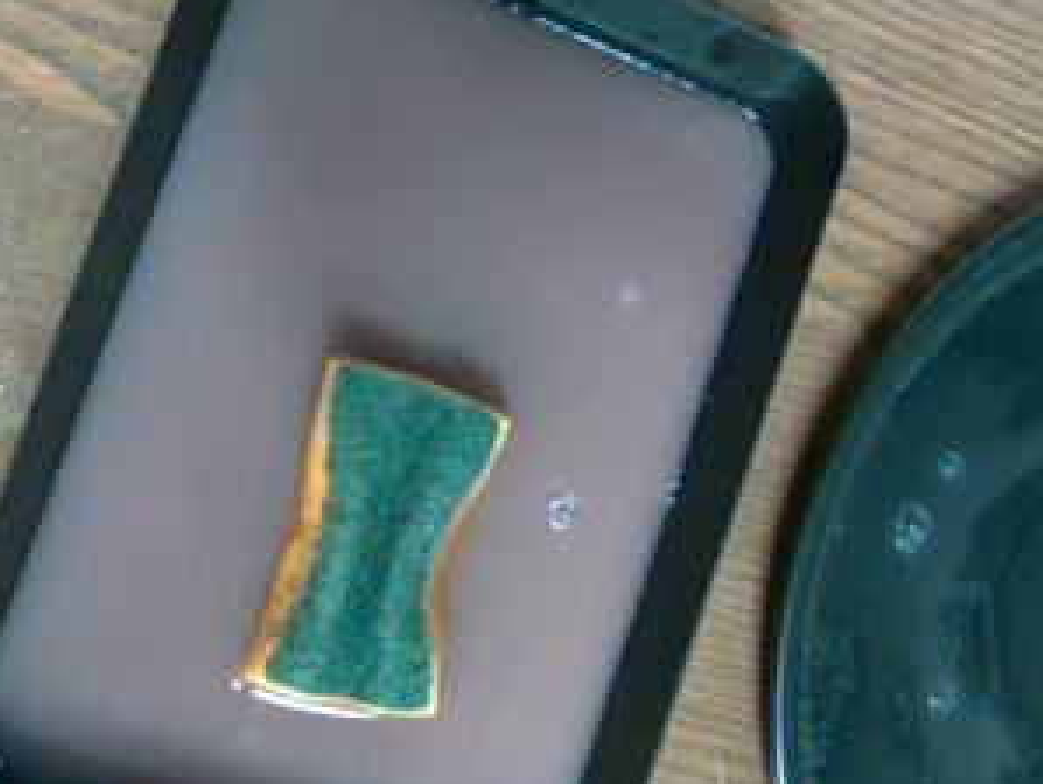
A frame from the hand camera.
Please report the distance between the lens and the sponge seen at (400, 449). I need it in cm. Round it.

approximately 32 centimetres

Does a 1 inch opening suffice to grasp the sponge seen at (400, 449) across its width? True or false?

false

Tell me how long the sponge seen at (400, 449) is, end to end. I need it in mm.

approximately 96 millimetres

